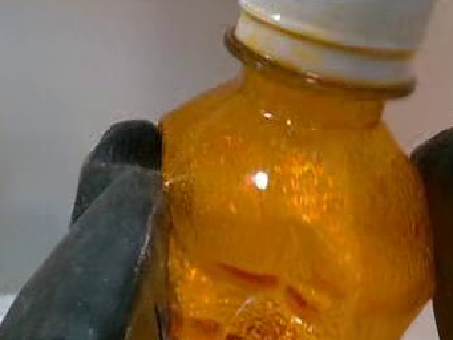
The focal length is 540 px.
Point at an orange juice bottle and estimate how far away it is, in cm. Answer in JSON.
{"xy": [302, 263], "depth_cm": 7.7}
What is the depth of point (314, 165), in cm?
7.6
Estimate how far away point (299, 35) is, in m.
0.068
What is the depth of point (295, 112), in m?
0.076
